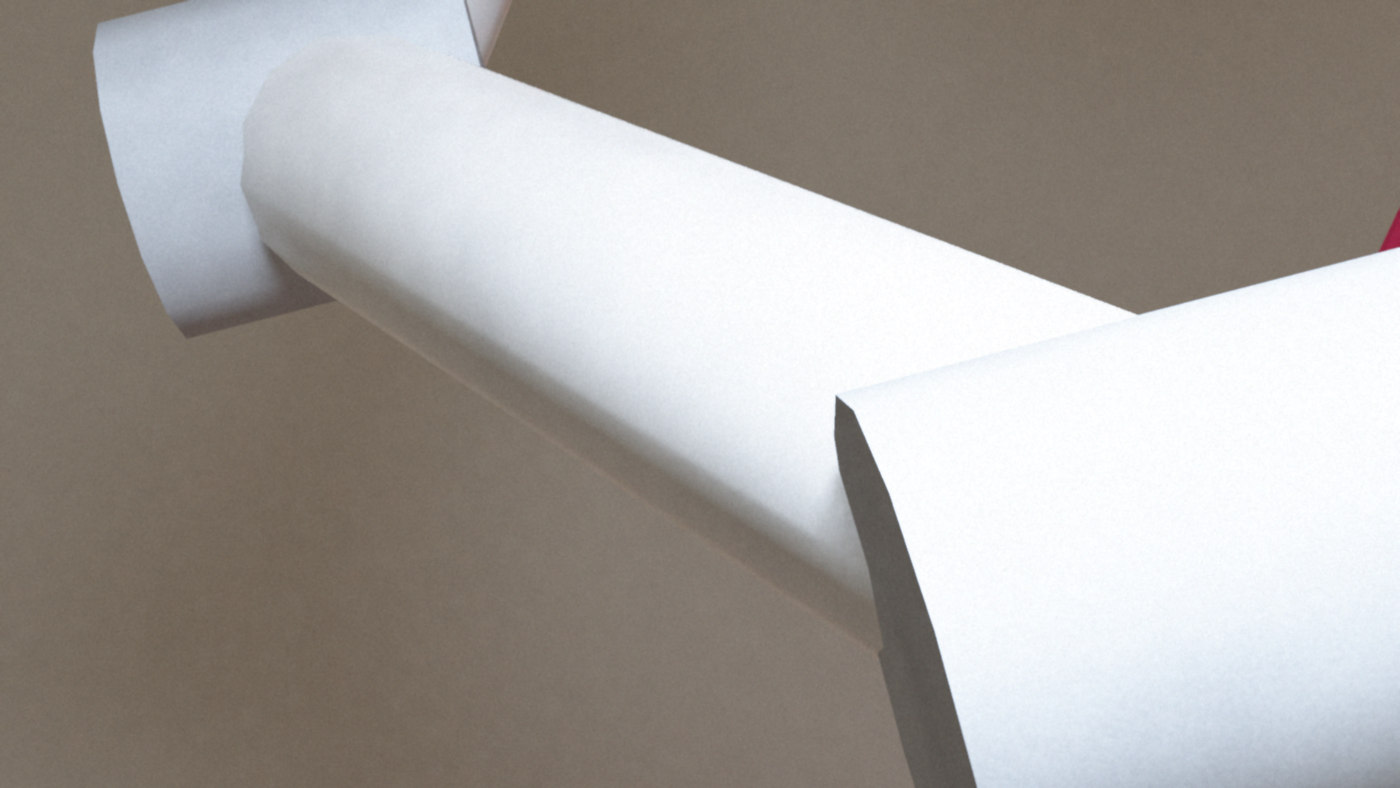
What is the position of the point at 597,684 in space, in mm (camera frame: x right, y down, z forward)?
(-68, 194, 1491)

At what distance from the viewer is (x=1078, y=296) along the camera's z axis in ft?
1.07

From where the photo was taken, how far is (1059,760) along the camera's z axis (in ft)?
0.83

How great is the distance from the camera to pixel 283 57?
1.770ft

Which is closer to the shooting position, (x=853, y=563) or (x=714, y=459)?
(x=853, y=563)

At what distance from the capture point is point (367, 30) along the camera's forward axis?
0.54m

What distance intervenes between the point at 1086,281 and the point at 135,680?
72.7 centimetres

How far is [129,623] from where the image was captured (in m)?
1.55

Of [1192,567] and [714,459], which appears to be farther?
[714,459]

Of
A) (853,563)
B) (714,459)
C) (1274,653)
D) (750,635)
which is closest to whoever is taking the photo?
(1274,653)

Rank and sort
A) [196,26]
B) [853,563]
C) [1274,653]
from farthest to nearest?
[196,26], [853,563], [1274,653]

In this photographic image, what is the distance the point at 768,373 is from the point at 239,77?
241mm

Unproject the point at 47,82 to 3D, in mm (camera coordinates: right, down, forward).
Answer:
(-532, -254, 1823)

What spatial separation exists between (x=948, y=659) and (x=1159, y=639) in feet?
0.08

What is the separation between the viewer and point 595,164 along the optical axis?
1.369 feet

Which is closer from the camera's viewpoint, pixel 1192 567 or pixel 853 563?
pixel 1192 567

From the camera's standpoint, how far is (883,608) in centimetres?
31.0

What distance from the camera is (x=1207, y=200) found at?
1.65 meters

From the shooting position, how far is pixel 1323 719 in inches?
10.09

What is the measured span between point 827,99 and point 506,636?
0.50 meters

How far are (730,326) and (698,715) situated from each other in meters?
1.14

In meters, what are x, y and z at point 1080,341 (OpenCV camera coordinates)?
(0.050, -0.007, 0.291)

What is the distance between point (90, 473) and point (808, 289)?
1353mm
